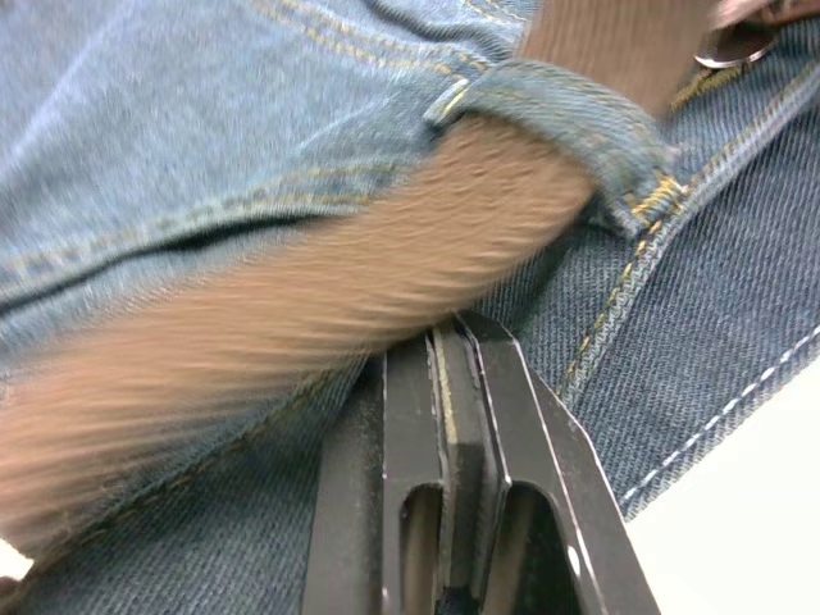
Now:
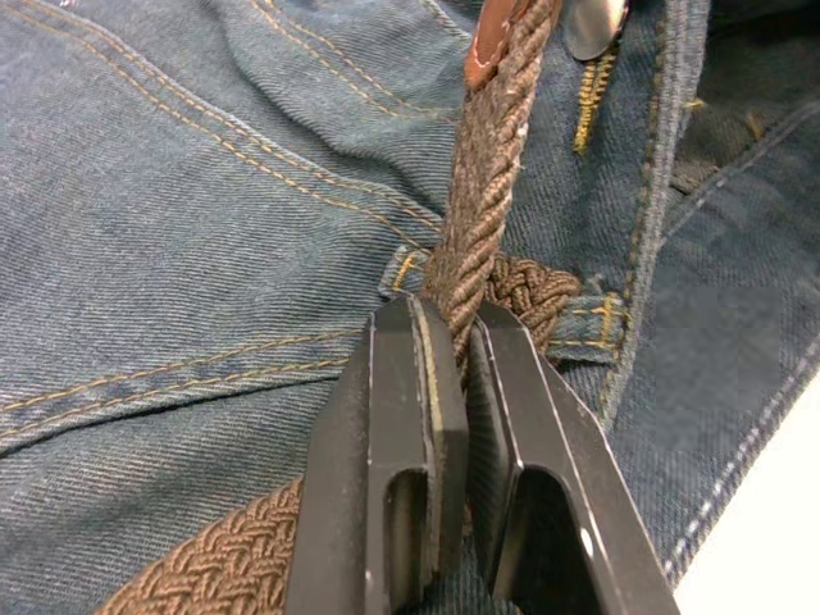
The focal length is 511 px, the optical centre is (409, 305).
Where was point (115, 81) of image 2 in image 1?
out of view
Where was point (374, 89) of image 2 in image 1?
out of view
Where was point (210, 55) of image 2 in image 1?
out of view
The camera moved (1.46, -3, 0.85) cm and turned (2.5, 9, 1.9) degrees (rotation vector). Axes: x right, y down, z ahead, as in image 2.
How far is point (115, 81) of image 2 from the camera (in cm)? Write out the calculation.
Match in image 1: out of view, so can't triangulate
Estimated depth: about 16.3 cm
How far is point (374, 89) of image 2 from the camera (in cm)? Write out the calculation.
Match in image 1: out of view, so can't triangulate
Estimated depth: about 15.4 cm
